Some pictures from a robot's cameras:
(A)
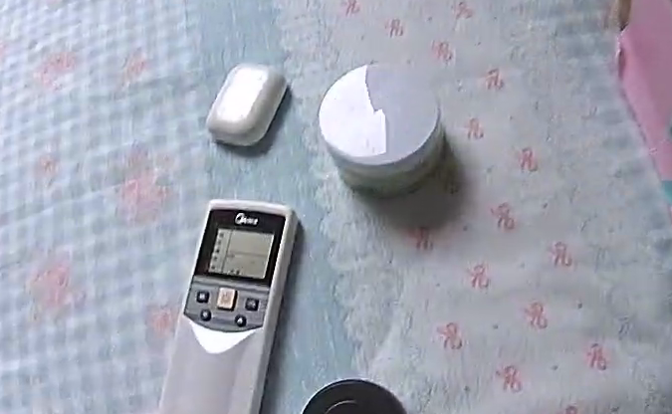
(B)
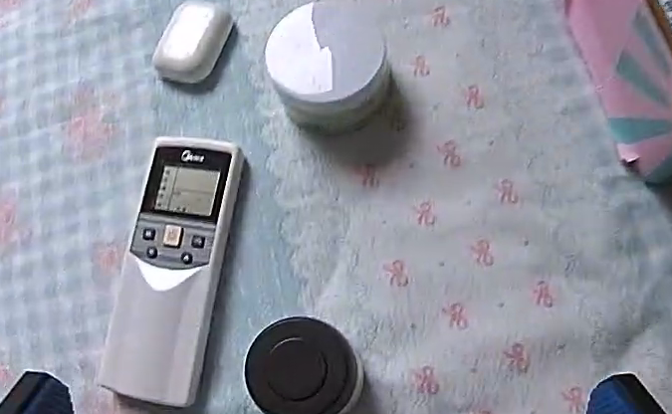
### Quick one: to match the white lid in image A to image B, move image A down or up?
up

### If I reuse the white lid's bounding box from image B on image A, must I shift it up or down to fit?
down

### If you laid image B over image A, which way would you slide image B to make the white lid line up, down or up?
down

